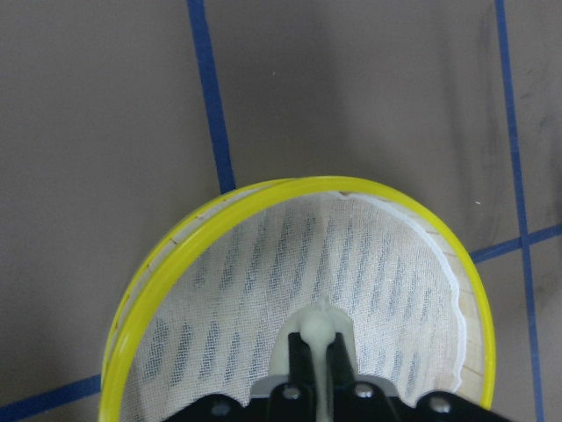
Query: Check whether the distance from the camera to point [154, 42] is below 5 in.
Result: No.
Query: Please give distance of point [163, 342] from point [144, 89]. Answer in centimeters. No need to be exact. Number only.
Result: 13
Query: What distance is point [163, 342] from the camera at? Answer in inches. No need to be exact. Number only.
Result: 8
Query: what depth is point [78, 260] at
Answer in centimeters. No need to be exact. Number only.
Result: 21
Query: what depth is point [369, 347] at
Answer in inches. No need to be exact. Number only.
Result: 10
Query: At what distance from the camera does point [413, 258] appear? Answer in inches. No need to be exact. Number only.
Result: 10
